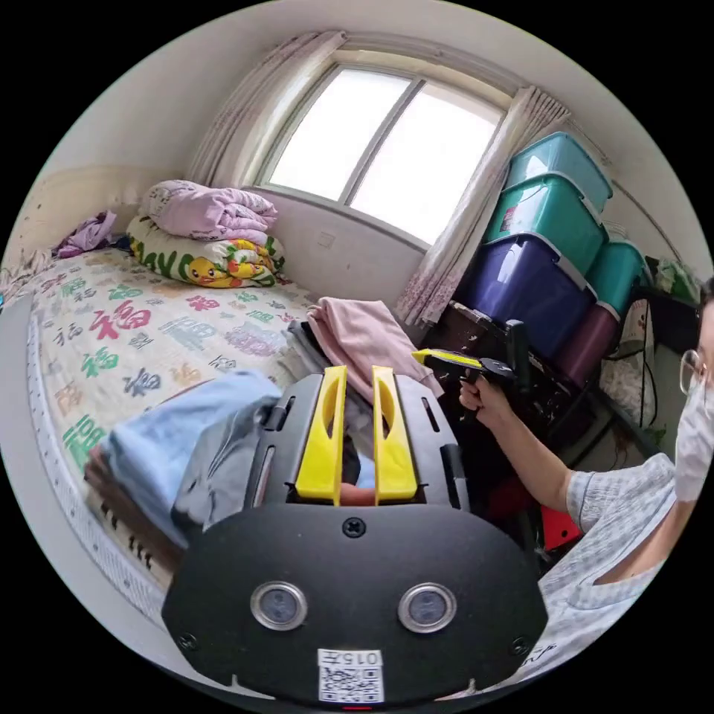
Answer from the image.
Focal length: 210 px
Along the camera's viewing axis, the surface at column 311, row 443 is 3.0 inches out.
The photo places the surface at column 308, row 427 at a depth of 3.2 inches.
As far as I can tell, the surface at column 332, row 236 is 50.3 inches from the camera.
The surface at column 358, row 180 appears at a camera distance of 48.6 inches.
In terms of distance to the camera, between the surface at column 279, row 332 and the surface at column 381, row 197 the larger belongs to the surface at column 381, row 197.
